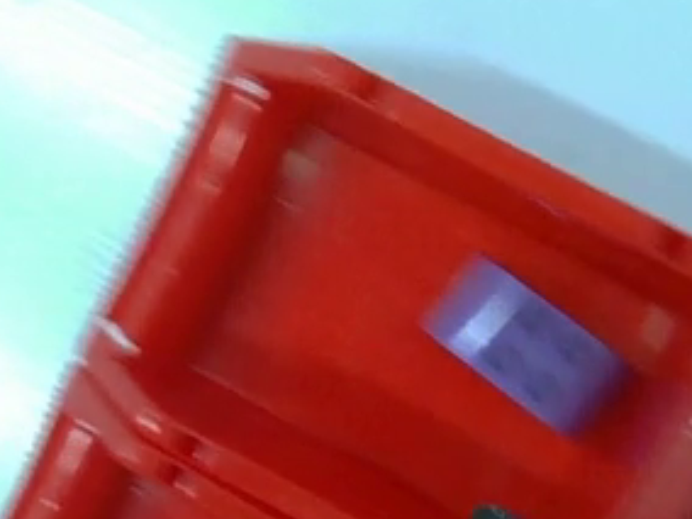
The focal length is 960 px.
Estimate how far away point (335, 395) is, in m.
0.346
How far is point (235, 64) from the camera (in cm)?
30.1
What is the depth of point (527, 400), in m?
0.314
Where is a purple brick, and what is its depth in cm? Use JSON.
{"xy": [537, 356], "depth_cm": 31.1}
